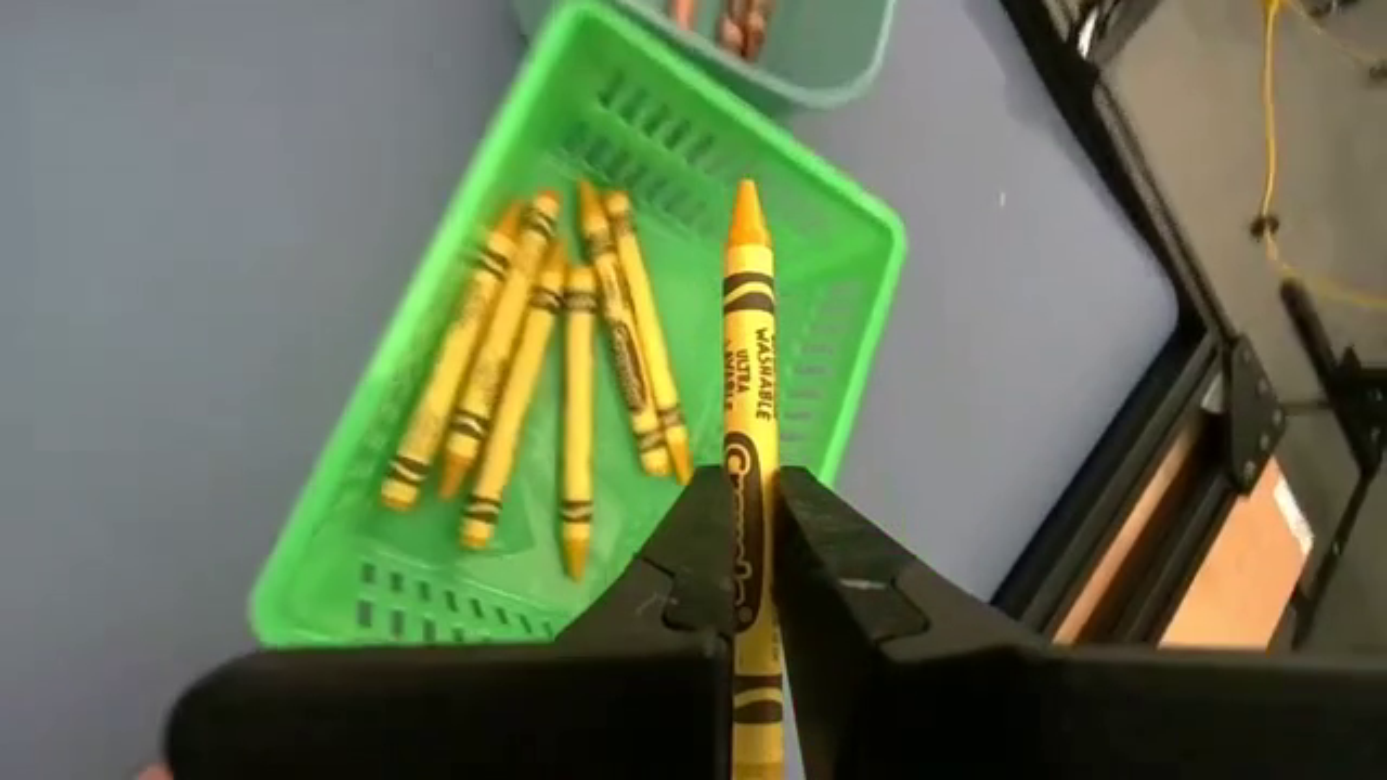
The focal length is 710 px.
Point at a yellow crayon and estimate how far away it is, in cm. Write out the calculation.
Position in the image: (412, 462)
Edge pixels: (392, 508), (519, 207)
Span in the image = √((519 − 392)² + (508 − 207)²) = 327 px
Real span ≈ 8.9 cm
Distance from the camera = focal length × real span ÷ span in the image = 710 × 8.9 ÷ 327 = 19.3 cm
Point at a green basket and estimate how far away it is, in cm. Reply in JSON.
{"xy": [614, 118], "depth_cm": 19.0}
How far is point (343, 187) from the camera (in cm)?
18.6
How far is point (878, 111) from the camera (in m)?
0.276
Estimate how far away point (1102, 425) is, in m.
0.322
